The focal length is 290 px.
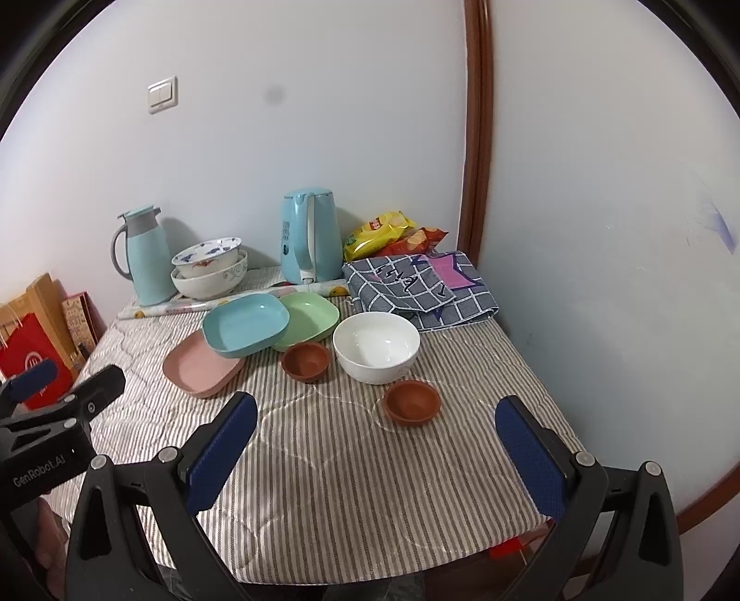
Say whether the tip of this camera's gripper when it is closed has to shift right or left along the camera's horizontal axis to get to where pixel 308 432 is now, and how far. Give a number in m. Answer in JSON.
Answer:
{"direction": "left", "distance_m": 0.086}

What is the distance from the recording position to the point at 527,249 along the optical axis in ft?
1.826

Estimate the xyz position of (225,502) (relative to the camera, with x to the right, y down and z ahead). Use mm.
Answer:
(-173, 215, 241)

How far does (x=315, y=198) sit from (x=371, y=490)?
511mm

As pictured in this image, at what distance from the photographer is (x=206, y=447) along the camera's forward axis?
0.069 metres

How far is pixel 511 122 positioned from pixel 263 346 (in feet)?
2.278

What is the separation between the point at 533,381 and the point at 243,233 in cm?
73.2

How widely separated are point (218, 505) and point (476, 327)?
505 millimetres

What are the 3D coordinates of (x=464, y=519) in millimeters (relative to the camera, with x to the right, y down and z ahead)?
(96, 222, 240)

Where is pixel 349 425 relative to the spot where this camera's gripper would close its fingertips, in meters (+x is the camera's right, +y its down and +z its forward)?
(-0.035, 0.105, 0.216)

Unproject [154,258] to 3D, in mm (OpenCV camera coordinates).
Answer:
(-530, -136, 521)

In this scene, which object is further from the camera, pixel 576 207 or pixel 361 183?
pixel 361 183

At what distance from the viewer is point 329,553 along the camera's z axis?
0.691ft

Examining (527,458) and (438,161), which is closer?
(527,458)

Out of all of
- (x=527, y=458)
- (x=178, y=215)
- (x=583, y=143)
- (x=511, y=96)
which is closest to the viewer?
(x=527, y=458)

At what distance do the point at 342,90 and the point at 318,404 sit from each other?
2.222 feet

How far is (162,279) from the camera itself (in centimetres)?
55.3

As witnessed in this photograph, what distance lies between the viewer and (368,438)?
33.0 cm

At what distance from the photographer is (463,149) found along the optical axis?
0.656 m

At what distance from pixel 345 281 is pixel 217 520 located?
0.489 m

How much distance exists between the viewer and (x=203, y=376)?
0.392 metres

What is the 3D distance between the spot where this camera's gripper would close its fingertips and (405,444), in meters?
0.232

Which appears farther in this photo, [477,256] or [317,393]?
[477,256]

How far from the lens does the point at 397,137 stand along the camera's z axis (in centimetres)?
61.6

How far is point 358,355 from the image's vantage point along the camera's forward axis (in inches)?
16.71

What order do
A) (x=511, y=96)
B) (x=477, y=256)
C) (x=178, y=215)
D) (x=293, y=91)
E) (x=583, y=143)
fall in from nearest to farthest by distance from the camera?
1. (x=583, y=143)
2. (x=511, y=96)
3. (x=293, y=91)
4. (x=178, y=215)
5. (x=477, y=256)

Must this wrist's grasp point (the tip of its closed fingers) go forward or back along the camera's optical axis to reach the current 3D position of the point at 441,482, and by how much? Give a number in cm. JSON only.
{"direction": "forward", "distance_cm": 15.1}
